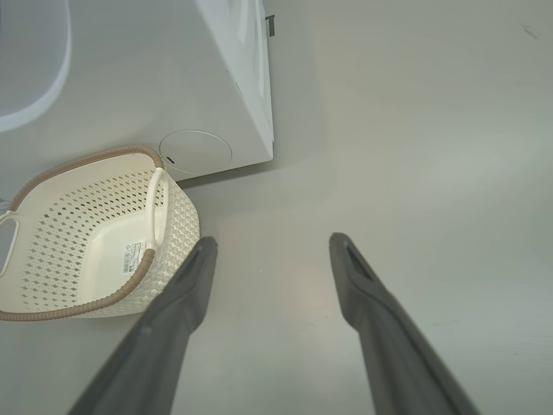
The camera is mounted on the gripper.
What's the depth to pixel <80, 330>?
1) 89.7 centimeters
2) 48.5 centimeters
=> 2
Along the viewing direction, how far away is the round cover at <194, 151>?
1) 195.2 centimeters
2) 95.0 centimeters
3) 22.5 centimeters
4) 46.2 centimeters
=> 4
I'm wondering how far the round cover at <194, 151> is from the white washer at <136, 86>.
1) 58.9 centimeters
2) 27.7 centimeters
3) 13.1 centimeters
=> 3
